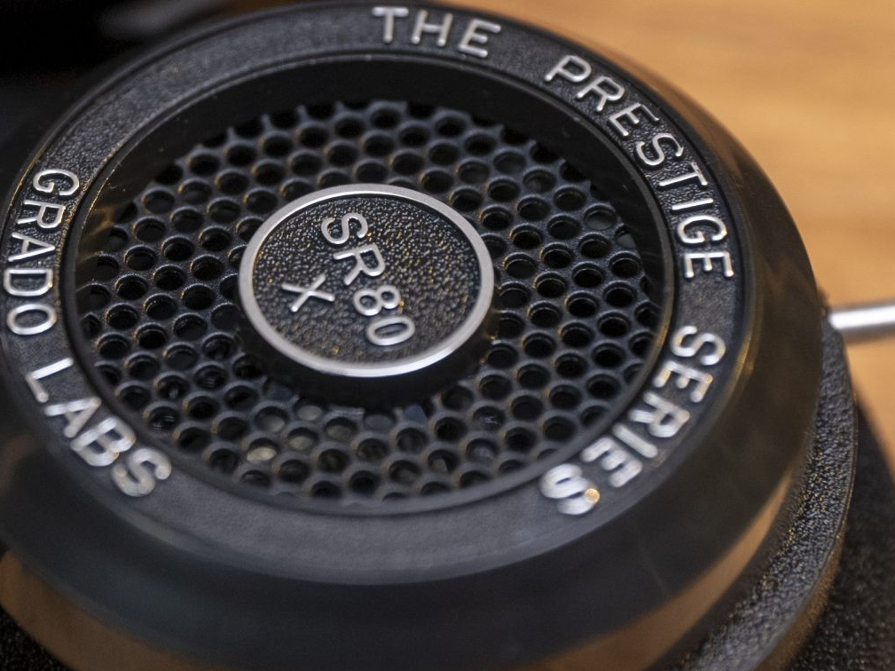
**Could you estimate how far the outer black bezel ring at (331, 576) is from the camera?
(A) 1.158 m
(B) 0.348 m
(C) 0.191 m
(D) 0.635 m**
C

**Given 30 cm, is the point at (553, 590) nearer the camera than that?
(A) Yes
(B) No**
A

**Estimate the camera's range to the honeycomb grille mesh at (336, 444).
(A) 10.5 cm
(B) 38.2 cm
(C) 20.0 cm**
C

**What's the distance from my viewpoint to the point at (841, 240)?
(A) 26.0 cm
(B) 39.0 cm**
A

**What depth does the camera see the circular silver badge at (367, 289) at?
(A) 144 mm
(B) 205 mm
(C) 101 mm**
B

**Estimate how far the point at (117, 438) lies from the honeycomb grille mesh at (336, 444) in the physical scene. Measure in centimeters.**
1.4 cm

